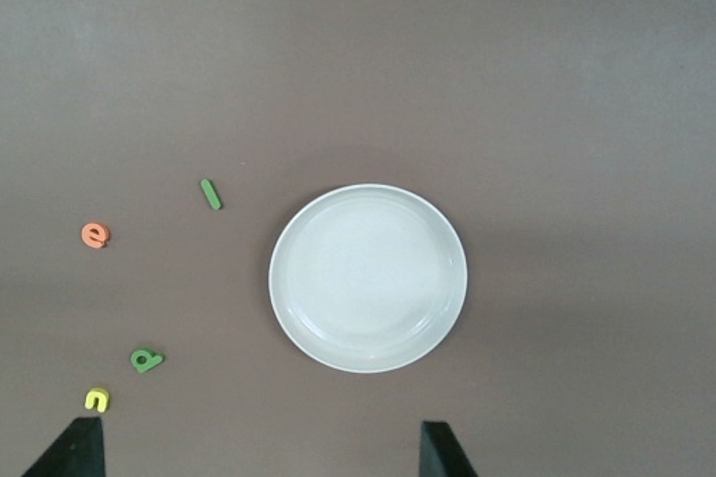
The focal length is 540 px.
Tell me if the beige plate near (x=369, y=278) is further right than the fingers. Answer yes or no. yes
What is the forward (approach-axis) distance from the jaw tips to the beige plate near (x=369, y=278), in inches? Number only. 15.6
